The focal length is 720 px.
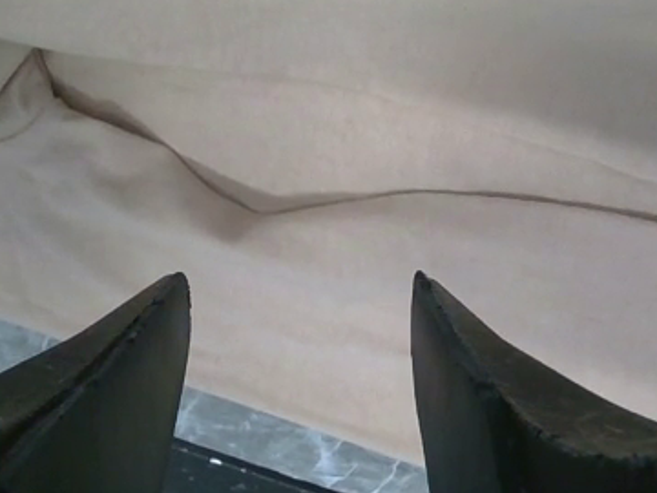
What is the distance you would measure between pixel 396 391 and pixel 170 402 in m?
0.146

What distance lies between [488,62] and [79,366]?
135mm

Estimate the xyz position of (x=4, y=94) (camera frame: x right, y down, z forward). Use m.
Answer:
(-0.110, -0.052, 0.238)

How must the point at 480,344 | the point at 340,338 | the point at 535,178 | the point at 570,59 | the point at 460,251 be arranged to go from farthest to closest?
the point at 340,338
the point at 460,251
the point at 535,178
the point at 570,59
the point at 480,344

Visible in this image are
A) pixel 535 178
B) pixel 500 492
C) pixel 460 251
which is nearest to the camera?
pixel 500 492

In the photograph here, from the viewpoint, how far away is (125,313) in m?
0.121

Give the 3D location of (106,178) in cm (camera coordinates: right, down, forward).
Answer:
(-7.6, -2.3, 24.4)

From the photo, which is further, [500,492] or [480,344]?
[480,344]

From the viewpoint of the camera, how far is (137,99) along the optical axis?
9.14 inches

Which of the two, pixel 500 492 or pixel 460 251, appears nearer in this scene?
pixel 500 492

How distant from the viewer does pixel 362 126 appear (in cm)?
21.2

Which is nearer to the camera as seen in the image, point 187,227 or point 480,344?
point 480,344

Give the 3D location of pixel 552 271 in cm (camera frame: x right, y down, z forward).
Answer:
(6.8, 0.7, 21.9)

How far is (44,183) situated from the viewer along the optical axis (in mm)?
260

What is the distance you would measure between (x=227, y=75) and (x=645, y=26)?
11.7cm

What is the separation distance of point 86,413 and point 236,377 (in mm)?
207

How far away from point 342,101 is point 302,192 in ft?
0.120

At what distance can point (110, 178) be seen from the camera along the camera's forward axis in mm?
243

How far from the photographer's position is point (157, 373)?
12.2 cm

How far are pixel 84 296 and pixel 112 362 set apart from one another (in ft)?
0.674

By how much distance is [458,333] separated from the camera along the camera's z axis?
110 millimetres

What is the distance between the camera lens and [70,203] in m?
0.261

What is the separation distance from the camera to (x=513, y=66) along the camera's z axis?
0.614ft
